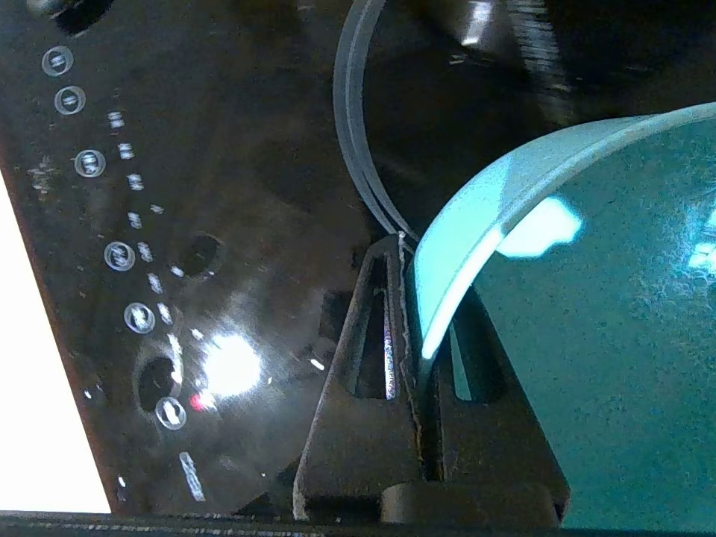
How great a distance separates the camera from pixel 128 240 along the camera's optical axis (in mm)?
236

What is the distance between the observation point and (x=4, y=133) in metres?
0.23

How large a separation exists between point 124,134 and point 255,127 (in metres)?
0.07

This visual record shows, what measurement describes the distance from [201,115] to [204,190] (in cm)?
3.6

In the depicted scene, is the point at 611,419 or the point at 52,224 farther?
the point at 52,224

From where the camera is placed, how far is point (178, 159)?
23.7 centimetres

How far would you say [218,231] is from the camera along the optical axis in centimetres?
23.7

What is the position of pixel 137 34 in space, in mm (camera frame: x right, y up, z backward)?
(-106, 113, -234)

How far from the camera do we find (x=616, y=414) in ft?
0.56

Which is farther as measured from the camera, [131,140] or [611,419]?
[131,140]

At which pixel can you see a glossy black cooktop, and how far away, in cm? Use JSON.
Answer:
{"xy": [217, 186], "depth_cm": 23.8}

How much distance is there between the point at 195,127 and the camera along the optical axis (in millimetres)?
237

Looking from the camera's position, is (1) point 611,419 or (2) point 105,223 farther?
(2) point 105,223

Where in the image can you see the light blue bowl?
(628, 335)

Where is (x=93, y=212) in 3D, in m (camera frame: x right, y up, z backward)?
(-0.129, 0.027, -0.236)

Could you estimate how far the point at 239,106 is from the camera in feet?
0.77

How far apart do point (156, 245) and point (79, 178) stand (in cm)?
5.1

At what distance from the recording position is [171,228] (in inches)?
9.32

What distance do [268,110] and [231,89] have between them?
2.0 cm
